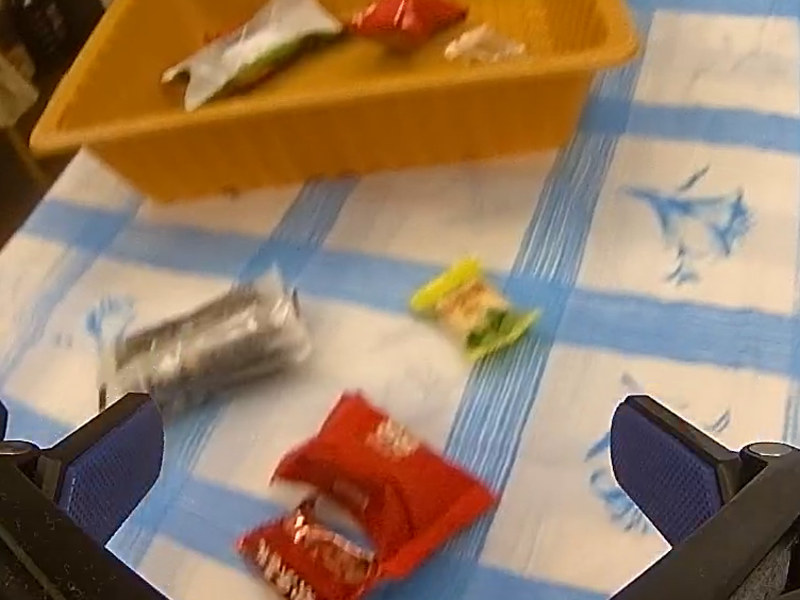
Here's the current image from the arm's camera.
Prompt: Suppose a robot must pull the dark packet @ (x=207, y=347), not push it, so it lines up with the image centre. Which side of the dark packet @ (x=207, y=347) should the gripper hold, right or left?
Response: right

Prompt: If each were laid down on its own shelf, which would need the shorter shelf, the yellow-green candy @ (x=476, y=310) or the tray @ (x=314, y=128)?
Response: the yellow-green candy

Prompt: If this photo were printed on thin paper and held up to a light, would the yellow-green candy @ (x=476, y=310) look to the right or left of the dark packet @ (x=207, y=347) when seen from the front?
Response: right

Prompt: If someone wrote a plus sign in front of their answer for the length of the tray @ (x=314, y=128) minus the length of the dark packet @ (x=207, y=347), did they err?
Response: no

